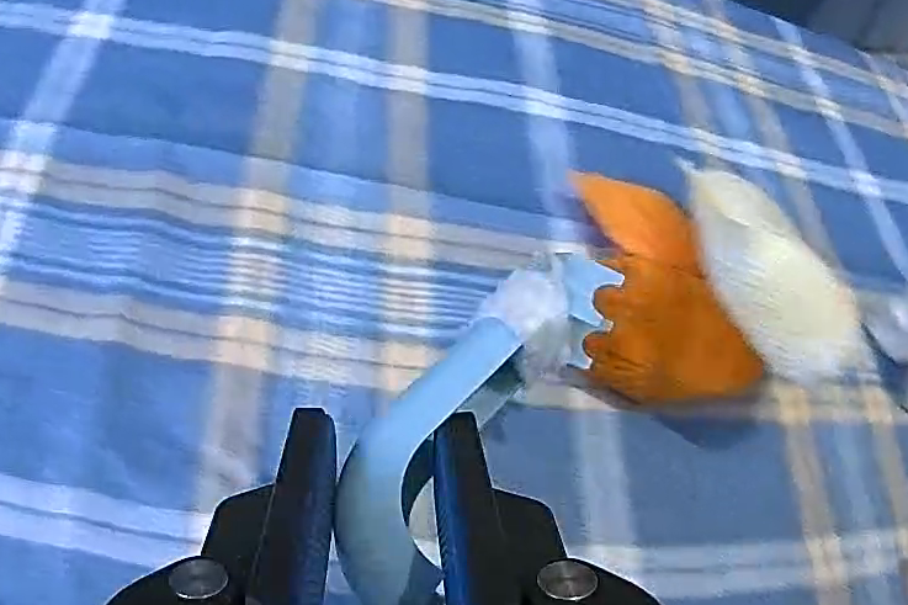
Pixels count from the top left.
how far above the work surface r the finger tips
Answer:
Approximately 3.0 centimeters
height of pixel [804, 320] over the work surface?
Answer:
Approximately 4.9 centimeters
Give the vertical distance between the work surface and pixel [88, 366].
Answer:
Approximately 0.0 centimeters
